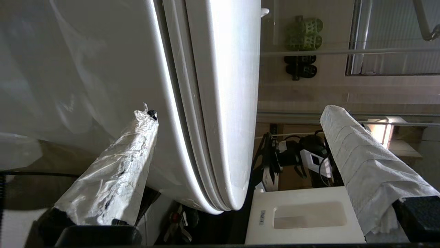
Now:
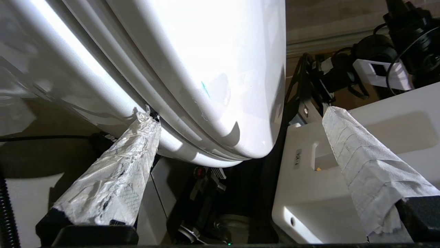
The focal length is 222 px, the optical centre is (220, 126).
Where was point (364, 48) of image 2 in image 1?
[308, 142]
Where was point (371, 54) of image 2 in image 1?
[312, 149]
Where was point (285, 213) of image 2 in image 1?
out of view
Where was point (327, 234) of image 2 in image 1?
out of view
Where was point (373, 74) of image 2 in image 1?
[311, 162]
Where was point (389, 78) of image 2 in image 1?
[321, 168]
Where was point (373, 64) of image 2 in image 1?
[312, 156]
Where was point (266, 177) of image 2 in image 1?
[234, 233]
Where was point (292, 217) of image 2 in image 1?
out of view
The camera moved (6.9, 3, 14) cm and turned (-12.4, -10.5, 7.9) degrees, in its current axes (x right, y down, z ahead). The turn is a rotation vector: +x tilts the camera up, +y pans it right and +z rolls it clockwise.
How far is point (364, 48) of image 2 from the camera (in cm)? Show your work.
In image 1: (308, 142)
Lens distortion: small
Without the rotation = (308, 142) rotated by (12.4, 10.5, -7.9) degrees = (359, 76)
Shift in y = 76 - 48 = 28 px
Pixels from centre = 76 - 126 = -50 px
Depth = (focal length * move down - pixels from centre * move ahead) / shift = (222 * 3 - (-50) * 14) / 28 = (666 - (-700)) / 28 = 1366 / 28 = 48.8 cm
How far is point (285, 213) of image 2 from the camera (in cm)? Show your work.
In image 1: out of view, so can't triangulate
Depth ~ 29.0 cm
